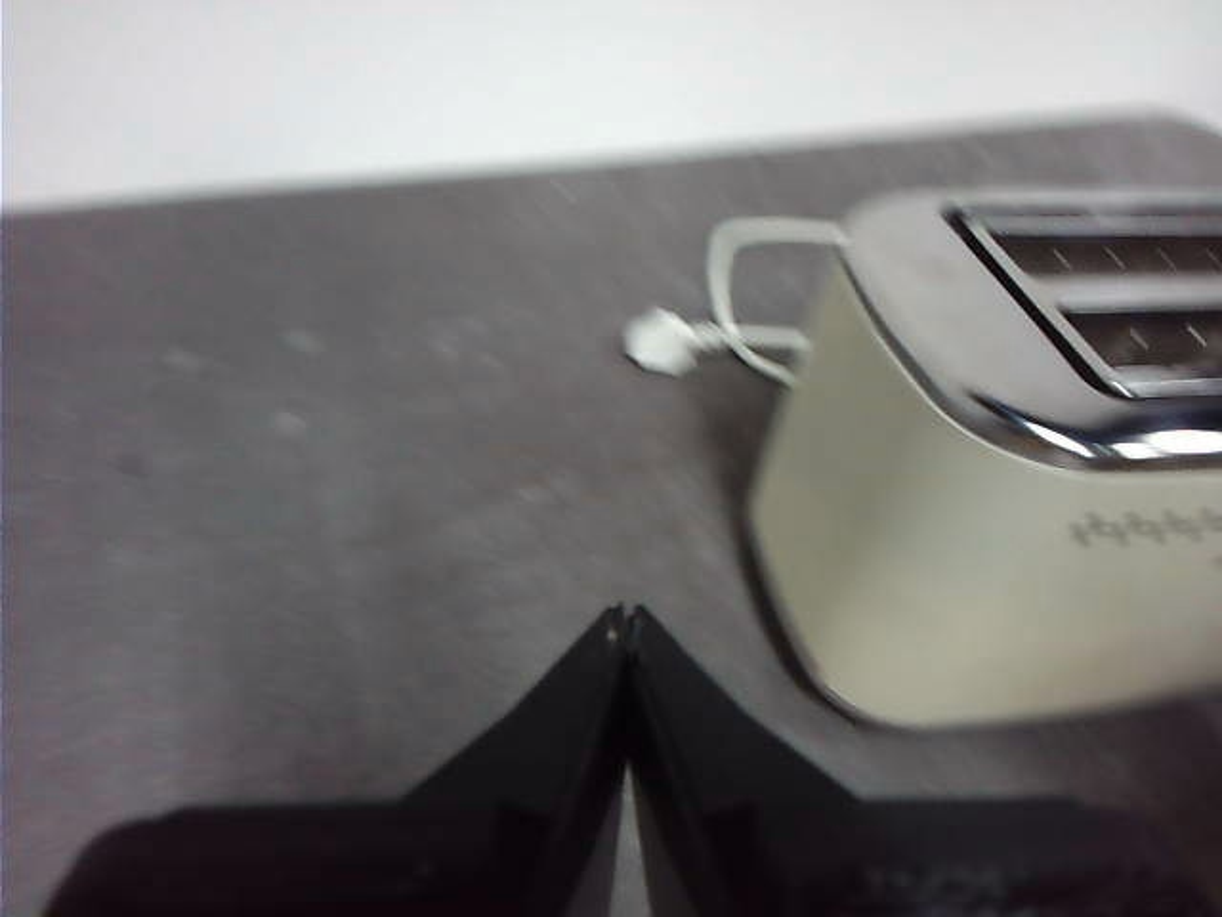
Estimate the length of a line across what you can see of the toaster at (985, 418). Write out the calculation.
Actual span ≈ 21.0 cm
Edges: (985, 191), (985, 721)
Span in the image = 721 - 191 = 530 px
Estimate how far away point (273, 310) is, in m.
0.541
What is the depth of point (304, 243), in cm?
59.7
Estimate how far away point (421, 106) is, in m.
0.651
